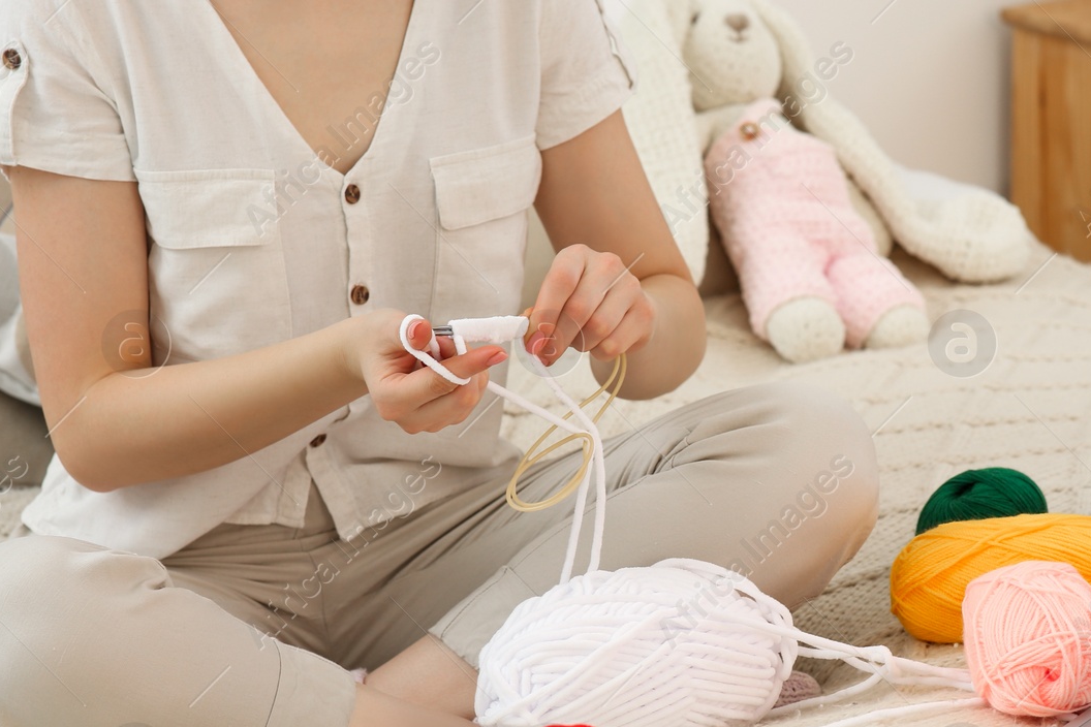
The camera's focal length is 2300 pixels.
What's the length of the vector from the yellow yarn skein at [1004, 545] to the white yarn ball at [637, 655]?
Answer: 0.25 meters.
Compute the norm of the vector from the spot at [493, 102] to the spot at [288, 239].
Answer: 0.15 meters.
Now find how far the spot at [217, 154] is from the spot at [328, 486].
Answer: 0.20 meters.
